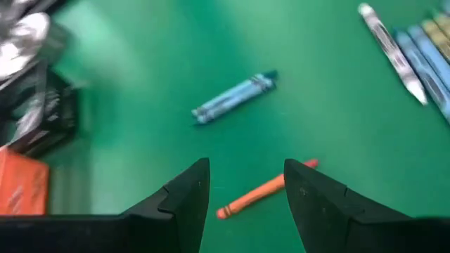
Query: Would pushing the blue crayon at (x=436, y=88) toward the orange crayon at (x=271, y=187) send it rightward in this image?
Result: no
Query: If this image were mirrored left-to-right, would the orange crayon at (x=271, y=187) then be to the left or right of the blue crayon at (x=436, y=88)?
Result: right
